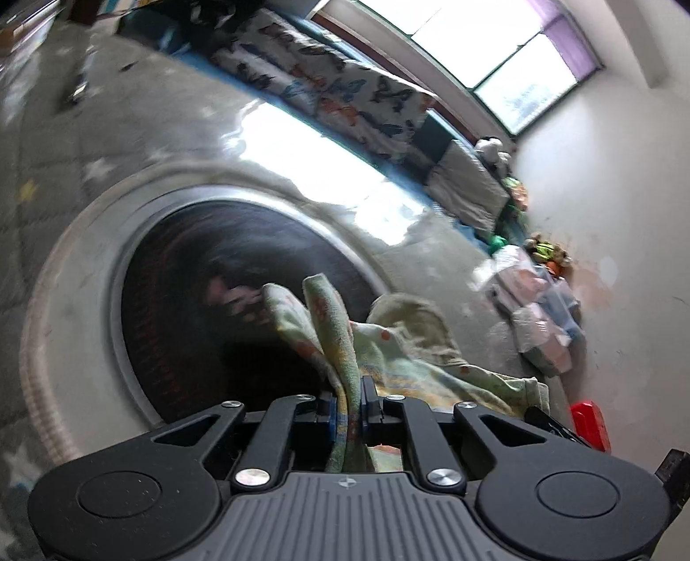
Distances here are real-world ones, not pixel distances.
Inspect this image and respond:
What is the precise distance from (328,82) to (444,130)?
0.781 metres

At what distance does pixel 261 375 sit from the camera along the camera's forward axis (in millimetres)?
187

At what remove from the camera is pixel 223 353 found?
0.588ft

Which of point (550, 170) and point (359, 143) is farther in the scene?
point (550, 170)

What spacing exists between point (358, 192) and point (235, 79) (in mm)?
1219

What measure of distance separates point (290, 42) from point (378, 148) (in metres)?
0.761

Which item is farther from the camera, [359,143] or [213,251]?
[359,143]

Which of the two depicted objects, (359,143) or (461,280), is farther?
(359,143)

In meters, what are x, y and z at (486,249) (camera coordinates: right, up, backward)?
(0.851, 0.198, -1.853)

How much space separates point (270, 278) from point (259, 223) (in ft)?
0.181

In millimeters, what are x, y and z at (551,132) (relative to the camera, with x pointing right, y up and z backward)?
(1843, 1372, -2302)

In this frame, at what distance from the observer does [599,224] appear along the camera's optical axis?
66.78 inches

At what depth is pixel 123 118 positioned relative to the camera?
0.225 meters

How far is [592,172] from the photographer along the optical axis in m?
1.845

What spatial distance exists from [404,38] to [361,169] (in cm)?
228.8

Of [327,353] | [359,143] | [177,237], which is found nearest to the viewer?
[327,353]

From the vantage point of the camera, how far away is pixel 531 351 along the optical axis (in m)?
0.460

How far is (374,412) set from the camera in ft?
0.341

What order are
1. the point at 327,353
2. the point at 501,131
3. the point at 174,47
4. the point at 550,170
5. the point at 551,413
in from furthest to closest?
the point at 501,131 > the point at 550,170 > the point at 174,47 > the point at 551,413 > the point at 327,353

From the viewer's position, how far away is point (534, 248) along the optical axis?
1937mm

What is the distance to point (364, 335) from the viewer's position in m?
0.208

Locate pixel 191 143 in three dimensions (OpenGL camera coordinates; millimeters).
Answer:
(-144, 131, -266)

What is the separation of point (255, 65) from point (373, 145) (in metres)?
0.763
